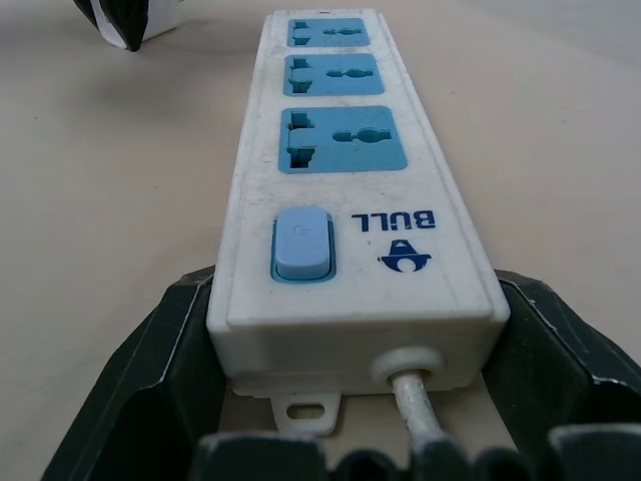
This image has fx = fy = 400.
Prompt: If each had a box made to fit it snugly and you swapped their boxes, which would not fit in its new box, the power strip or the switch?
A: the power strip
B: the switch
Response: A

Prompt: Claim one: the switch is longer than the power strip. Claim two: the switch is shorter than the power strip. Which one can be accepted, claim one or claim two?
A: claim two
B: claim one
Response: A

